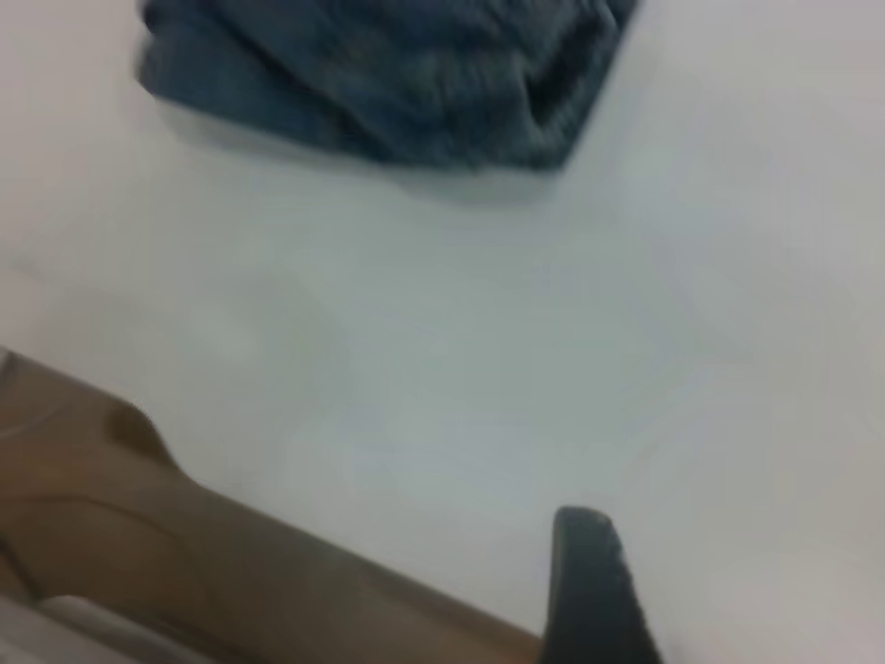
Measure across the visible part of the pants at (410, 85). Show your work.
Physical span ~ 24.5 cm
Edges: (144, 85), (602, 85)
Apparent span = 602 - 144 = 458 px
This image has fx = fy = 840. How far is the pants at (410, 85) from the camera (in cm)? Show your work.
Distance = focal length * physical span / apparent span = 840 * 24.5 / 458 = 44.9 cm
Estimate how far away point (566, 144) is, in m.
0.45
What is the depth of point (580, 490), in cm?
41.9
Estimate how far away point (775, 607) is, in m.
0.40
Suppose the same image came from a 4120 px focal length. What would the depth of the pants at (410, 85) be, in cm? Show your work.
Distance = focal length * physical span / apparent span = 4120 * 24.5 / 458 = 220.4 cm
